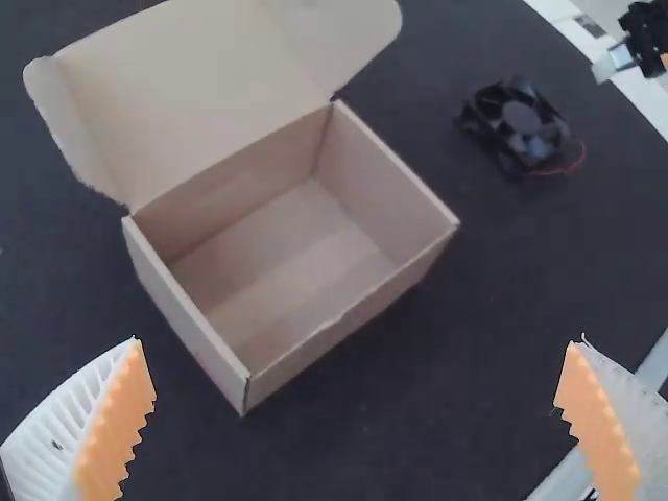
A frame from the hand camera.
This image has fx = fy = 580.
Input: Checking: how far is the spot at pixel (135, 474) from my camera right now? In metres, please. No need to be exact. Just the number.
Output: 0.33
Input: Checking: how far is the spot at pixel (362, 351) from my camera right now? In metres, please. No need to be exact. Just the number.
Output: 0.41
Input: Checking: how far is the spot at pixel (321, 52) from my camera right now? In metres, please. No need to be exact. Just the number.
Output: 0.38
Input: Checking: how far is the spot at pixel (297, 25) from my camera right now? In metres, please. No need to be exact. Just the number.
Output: 0.37
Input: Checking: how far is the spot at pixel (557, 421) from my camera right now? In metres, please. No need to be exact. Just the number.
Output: 0.42
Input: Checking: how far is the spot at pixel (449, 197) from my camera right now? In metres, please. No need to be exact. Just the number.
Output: 0.50
